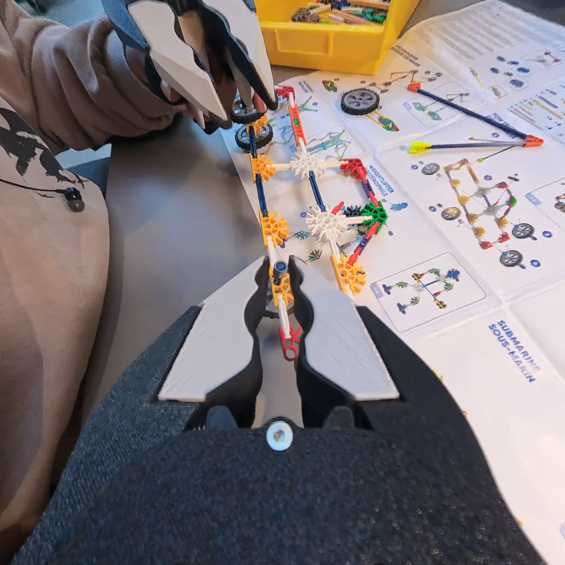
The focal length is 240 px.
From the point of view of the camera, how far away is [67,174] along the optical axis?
9.71 inches

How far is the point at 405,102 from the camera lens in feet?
0.931

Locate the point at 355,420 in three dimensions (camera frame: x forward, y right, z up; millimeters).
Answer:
(63, 19, -36)

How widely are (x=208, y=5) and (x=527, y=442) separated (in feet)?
1.123

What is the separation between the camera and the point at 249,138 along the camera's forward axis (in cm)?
25.5

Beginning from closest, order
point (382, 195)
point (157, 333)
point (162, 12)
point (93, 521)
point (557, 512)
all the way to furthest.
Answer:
point (93, 521) < point (557, 512) < point (162, 12) < point (157, 333) < point (382, 195)

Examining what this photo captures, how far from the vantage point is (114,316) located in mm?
226

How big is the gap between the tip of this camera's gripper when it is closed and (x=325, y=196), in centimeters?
12.8

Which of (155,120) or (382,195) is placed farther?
(155,120)

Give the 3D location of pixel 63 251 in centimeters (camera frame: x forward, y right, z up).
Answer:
(20.5, -18.9, 2.7)

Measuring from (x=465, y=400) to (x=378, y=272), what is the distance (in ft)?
0.351

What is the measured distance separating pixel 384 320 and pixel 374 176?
0.153 m

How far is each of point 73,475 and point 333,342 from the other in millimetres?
70

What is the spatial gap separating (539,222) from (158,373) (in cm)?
29.5

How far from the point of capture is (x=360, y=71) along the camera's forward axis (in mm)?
314

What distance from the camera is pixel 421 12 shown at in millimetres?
358

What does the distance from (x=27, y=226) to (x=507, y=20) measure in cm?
59.7

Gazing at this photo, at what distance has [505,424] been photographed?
0.150m

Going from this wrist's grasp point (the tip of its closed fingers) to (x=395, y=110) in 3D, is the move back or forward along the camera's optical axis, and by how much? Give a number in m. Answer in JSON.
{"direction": "forward", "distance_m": 0.129}

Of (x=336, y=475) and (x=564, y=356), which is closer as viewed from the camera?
(x=336, y=475)

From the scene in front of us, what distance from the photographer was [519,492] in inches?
5.40

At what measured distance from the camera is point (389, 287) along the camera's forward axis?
0.648 feet

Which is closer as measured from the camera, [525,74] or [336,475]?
[336,475]

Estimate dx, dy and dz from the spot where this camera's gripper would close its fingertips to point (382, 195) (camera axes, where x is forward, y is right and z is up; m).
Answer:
(0.083, 0.099, 0.072)

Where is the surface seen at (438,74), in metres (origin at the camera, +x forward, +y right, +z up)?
(0.293, 0.193, 0.257)

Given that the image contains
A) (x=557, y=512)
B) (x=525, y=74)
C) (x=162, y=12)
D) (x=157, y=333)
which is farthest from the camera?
(x=525, y=74)

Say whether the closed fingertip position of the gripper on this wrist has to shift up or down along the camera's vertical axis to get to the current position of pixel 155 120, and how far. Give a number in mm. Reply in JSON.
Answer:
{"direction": "up", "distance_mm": 194}
